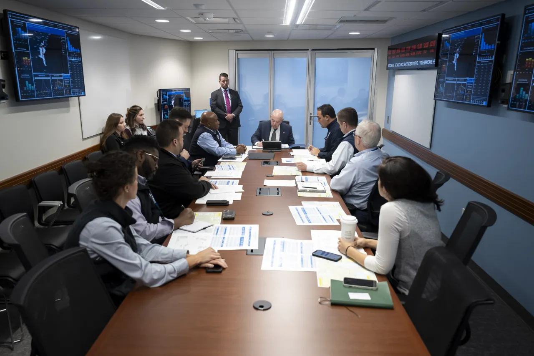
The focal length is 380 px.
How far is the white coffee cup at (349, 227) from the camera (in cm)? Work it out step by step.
Edge pixels: (351, 215), (346, 241)
Actual size ≈ 14.8 cm
Size in the image = sqrt((351 - 346)^2 + (241 - 215)^2) = 26 px
Distance = focal length * actual size / size in the image = 380 * 14.8 / 26 = 216.3 cm
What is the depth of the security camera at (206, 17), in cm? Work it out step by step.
Edge pixels: (198, 15), (214, 15)
Actual size ≈ 19.7 cm
Size in the image = 214 - 198 = 16 px
Distance = focal length * actual size / size in the image = 380 * 19.7 / 16 = 467.9 cm
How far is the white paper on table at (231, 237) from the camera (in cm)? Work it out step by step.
Edge pixels: (211, 237), (258, 237)
Actual size ≈ 28.1 cm
Size in the image = 258 - 211 = 47 px
Distance = focal length * actual size / size in the image = 380 * 28.1 / 47 = 227.2 cm
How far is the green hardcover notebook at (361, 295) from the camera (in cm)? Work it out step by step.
Edge pixels: (330, 293), (391, 295)
Actual size ≈ 26.6 cm
Size in the image = sqrt((391 - 330)^2 + (295 - 293)^2) = 61 px
Distance = focal length * actual size / size in the image = 380 * 26.6 / 61 = 165.7 cm
